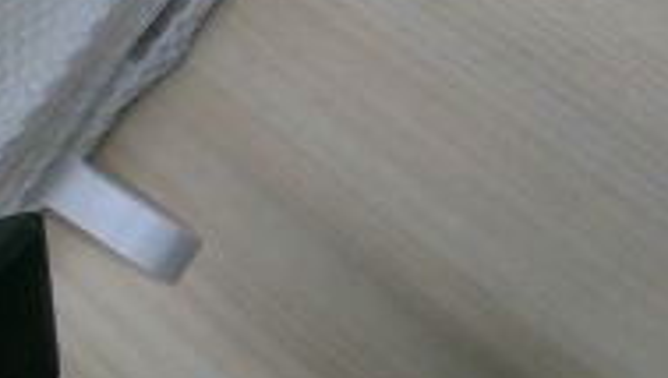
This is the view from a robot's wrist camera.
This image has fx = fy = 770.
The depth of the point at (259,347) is 14.5 cm.
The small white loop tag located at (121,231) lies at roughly 14.8 cm from the camera.
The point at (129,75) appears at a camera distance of 15.3 cm.
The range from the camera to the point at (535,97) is 14.3 cm.
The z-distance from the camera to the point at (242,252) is 14.8 cm.
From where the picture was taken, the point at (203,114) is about 15.2 cm away.
